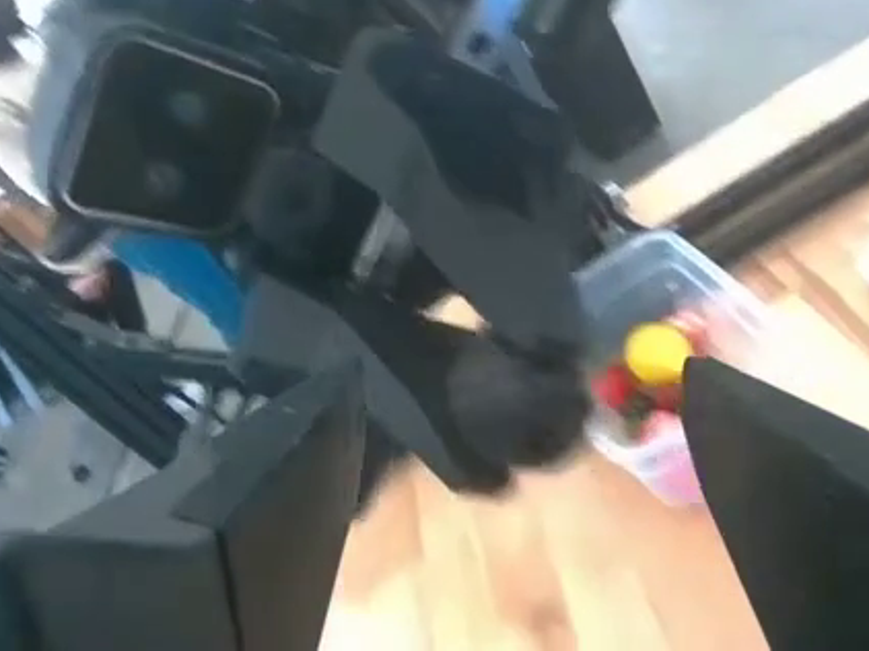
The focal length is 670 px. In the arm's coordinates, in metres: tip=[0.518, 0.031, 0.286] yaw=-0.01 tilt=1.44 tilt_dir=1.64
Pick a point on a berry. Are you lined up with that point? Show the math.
Berry: at (507, 404)
Where the gripper would land if lowered straight down: (542, 391)
Error right in the picture ≈ -0.007 m
Error up in the picture ≈ 0.001 m
Picture right, in the arm's axes = (cos(yaw), sin(yaw)) = (cos(-0.01), sin(-0.01)) = (1.000, -0.010)
Picture up, in the arm's axes = (-sin(yaw), cos(yaw)) = (0.010, 1.000)
Move = error right × picture right + error up × picture up = -0.007 × (1.000, -0.010) + 0.001 × (0.010, 1.000) = (-0.007, 0.001) m
Target = tip + move = (0.518, 0.031) + (-0.007, 0.001) = (0.511, 0.032) m
Length of the move = √((-0.007)² + 0.001²) = 0.007 m
Lined up (within 0.02 m)? 0.007 < 0.02, so yes
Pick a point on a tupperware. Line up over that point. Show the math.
Tupperware: at (662, 301)
Where the gripper would land if lowered straight down: (542, 391)
Error right in the picture ≈ 0.005 m
Error up in the picture ≈ 0.359 m
Picture right, in the arm's axes = (cos(yaw), sin(yaw)) = (cos(-0.01), sin(-0.01)) = (1.000, -0.010)
Picture up, in the arm's axes = (-sin(yaw), cos(yaw)) = (0.010, 1.000)
Move = error right × picture right + error up × picture up = 0.005 × (1.000, -0.010) + 0.359 × (0.010, 1.000) = (0.009, 0.359) m
Target = tip + move = (0.518, 0.031) + (0.009, 0.359) = (0.527, 0.390) m
Length of the move = √(0.009² + 0.359²) = 0.359 m
Already lined up (within 0.02 m)? 0.359 ≥ 0.02, so no
